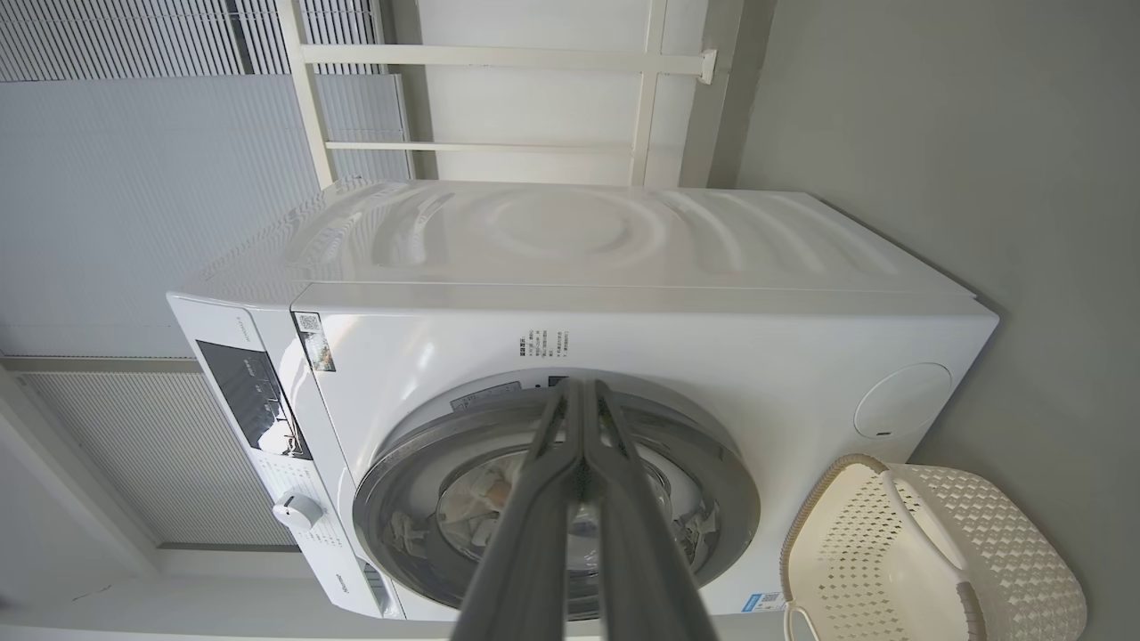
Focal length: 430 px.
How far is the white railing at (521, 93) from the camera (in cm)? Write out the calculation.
Actual size: about 77.9 cm
Edge pixels: (297, 93), (655, 93)
Size in pixels = 655 - 297 = 358 px
Depth = focal length * actual size / size in pixels = 430 * 77.9 / 358 = 93.6 cm
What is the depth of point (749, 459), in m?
0.484
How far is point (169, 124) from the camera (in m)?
0.982
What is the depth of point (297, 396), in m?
0.419
